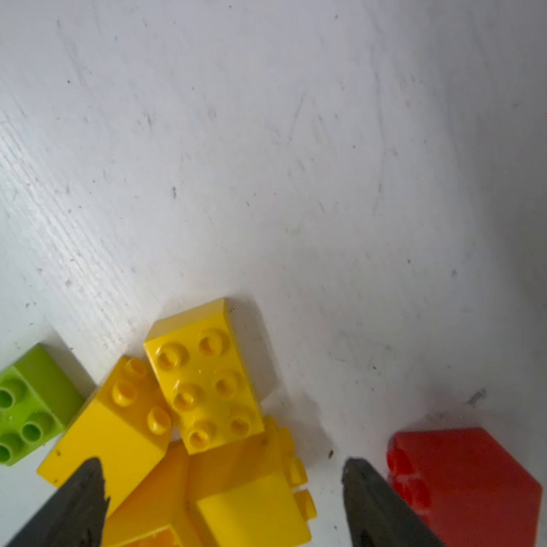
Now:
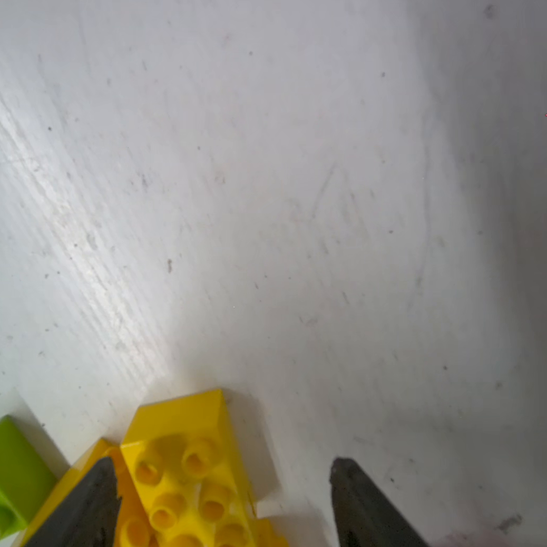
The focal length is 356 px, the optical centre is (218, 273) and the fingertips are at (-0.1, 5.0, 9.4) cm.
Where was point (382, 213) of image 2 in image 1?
[345, 132]
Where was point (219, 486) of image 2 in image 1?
[228, 370]
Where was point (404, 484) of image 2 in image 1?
[385, 370]
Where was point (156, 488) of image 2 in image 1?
[176, 375]
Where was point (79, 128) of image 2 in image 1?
[93, 80]
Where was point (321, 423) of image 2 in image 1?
[311, 322]
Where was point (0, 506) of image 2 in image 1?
[41, 412]
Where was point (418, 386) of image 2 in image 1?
[388, 280]
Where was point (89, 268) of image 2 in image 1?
[106, 201]
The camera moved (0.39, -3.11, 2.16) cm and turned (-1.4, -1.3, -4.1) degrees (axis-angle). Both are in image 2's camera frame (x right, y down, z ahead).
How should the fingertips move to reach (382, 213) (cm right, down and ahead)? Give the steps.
In image 1: (345, 132)
Lens distortion: small
With the camera's turn undone = (345, 132) rotated by (1.4, 1.3, 4.1) degrees = (366, 131)
Parallax in y = 131 - 213 = -82 px
Pixels from centre = 131 - 273 = -142 px
Depth = (focal length × move down - pixels from centre × move ahead) / parallax = (356 × (-3.11) - (-142) × 2.16) / (-82) = (-1107.16 - (-306.72)) / (-82) = -800.44 / (-82) = 9.8 cm
Right of the camera ≈ 4.5 cm
Down from the camera ≈ -1.5 cm
Offset = (right, down, depth) - fingertips = (4.5, -1.5, 9.8) - (-0.1, 5.0, 9.4) = (4.6, -6.5, 0.4) cm
Between the fingers? no
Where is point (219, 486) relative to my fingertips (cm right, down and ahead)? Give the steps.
In image 1: (228, 370)
Lens distortion: small
With the camera's turn undone = (228, 370) rotated by (1.4, 1.3, 4.1) degrees = (229, 362)
Parallax in y = 362 - 486 = -124 px
Pixels from centre = 362 - 273 = 89 px
Depth = (focal length × move down - pixels from centre × move ahead) / parallax = (356 × (-3.11) - 89 × 2.16) / (-124) = (-1107.16 - 192.24) / (-124) = -1299.4 / (-124) = 10.5 cm
Right of the camera ≈ 0.0 cm
Down from the camera ≈ 5.9 cm
Offset = (right, down, depth) - fingertips = (0.0, 5.9, 10.5) - (-0.1, 5.0, 9.4) = (0.1, 0.9, 1.1) cm
Between the fingers? maybe
